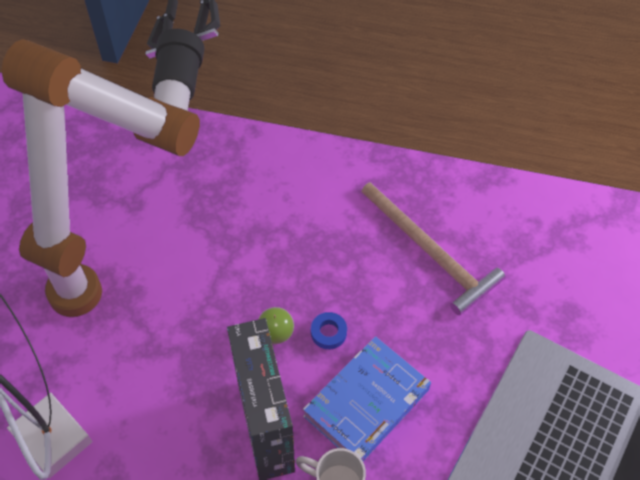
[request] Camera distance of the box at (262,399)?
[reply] 3.7 feet.
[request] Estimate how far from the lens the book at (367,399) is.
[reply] 4.3 feet.
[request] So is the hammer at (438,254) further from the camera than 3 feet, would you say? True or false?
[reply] True.
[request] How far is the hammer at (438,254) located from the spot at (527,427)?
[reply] 1.1 feet.
